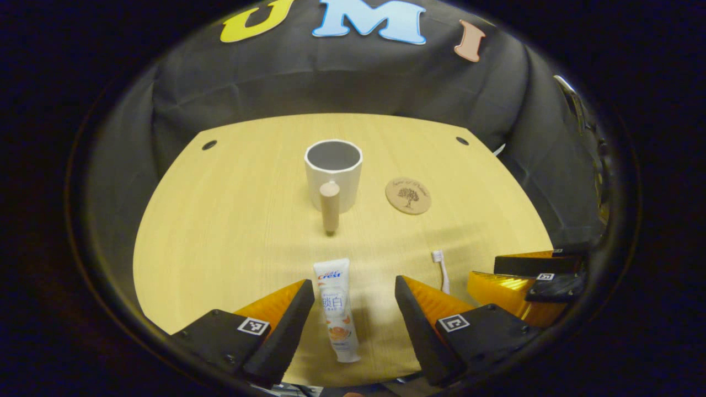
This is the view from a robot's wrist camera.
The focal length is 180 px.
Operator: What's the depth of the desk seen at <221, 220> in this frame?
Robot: 22.5 cm
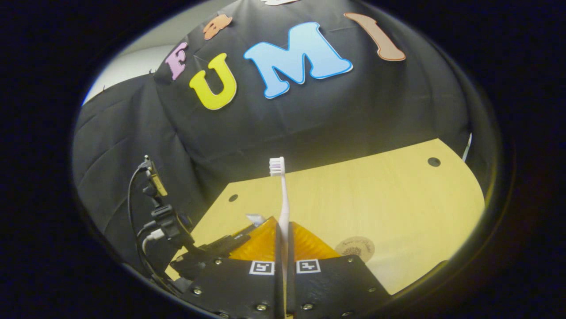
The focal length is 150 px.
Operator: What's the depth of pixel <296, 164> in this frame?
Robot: 66.7 cm
